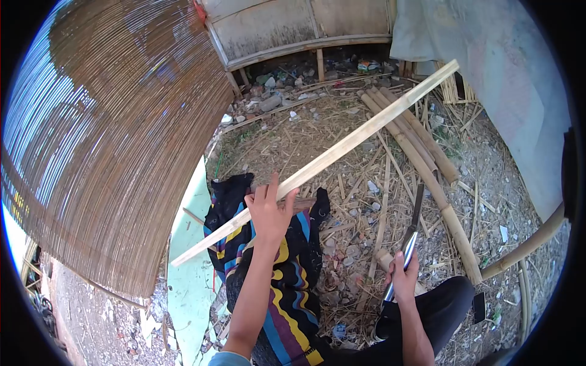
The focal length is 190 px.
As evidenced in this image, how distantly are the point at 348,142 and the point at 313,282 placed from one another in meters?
0.659

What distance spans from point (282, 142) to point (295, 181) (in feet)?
3.470

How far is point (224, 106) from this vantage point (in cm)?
163.0

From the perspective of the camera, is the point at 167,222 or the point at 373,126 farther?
the point at 167,222

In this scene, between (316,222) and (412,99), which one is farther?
(316,222)

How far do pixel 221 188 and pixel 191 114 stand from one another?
0.623m

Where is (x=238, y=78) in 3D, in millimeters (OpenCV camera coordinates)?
(-652, -1249, 2117)

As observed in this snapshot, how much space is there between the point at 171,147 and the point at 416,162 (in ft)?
5.212

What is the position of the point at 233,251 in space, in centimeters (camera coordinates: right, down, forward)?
(-30.4, 41.3, 93.0)

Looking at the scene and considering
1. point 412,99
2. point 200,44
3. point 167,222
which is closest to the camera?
point 412,99

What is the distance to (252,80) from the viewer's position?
234.2 centimetres

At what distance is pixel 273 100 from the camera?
1.779m

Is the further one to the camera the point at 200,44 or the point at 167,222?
the point at 200,44

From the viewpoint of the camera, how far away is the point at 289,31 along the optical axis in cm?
136.5

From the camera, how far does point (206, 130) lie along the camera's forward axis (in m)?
1.456

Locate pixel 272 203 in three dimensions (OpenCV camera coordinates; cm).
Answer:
(-3.0, 5.1, 33.9)

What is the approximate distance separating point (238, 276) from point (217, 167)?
116.9 cm

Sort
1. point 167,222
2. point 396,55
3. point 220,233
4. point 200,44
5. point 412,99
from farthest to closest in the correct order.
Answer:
1. point 200,44
2. point 396,55
3. point 167,222
4. point 220,233
5. point 412,99

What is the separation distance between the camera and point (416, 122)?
1.085 meters

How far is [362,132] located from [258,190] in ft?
0.776

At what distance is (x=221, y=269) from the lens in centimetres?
90.3

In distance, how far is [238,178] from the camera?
1.278 meters

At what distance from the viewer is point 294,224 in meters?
0.921
